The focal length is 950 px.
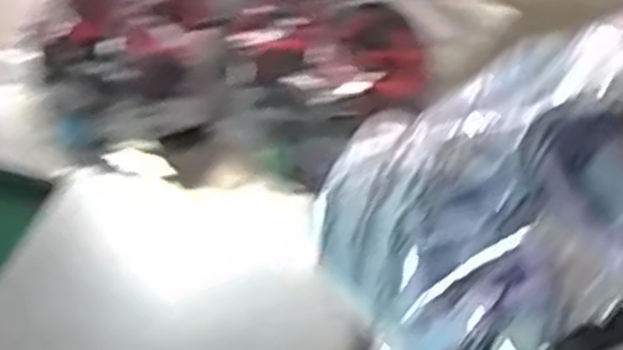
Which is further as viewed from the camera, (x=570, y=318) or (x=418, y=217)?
(x=418, y=217)

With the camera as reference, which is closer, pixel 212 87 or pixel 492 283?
pixel 492 283

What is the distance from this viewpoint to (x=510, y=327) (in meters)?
0.278

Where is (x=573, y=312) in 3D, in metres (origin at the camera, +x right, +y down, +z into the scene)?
(0.078, 0.041, 0.273)

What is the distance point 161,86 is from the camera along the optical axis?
2.318 feet

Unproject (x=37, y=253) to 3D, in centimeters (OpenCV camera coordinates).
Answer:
(-18.3, 5.4, 66.0)

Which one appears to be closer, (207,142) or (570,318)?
(570,318)

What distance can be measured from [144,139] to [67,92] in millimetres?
68

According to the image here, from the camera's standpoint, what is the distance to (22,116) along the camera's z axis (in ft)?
2.434

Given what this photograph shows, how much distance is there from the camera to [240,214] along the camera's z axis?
0.694 meters

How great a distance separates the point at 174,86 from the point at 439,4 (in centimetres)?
20.5

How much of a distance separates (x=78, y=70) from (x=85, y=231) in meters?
0.125

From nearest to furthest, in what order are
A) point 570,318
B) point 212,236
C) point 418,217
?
point 570,318 → point 418,217 → point 212,236

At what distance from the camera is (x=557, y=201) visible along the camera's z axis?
0.293m

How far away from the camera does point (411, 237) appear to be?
319 millimetres

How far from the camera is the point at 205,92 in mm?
712

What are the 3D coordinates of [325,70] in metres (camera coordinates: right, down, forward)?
(0.011, -0.075, 0.698)

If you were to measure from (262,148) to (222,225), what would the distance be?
79 mm

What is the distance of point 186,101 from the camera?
2.335 feet

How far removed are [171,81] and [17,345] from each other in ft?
0.690

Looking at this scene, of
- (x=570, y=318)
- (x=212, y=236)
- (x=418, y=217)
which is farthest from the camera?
(x=212, y=236)

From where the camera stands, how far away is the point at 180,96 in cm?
70.8

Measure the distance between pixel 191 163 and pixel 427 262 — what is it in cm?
45.0
